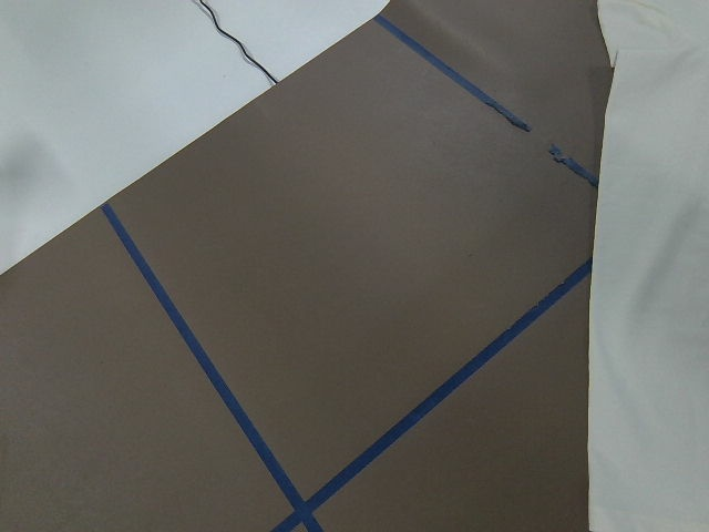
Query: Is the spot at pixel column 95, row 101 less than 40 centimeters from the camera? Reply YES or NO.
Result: NO
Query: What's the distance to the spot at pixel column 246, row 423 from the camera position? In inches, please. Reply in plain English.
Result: From where the picture was taken, the spot at pixel column 246, row 423 is about 17.9 inches away.
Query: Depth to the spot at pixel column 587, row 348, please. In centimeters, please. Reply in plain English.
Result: The range from the camera to the spot at pixel column 587, row 348 is 44.0 centimeters.
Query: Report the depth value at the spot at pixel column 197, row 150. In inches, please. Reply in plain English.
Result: The camera sees the spot at pixel column 197, row 150 at a depth of 23.4 inches.
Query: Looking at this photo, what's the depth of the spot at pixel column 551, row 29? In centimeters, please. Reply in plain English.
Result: The spot at pixel column 551, row 29 has a depth from the camera of 59.4 centimeters.
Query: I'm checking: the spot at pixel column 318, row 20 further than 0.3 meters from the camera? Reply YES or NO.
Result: YES
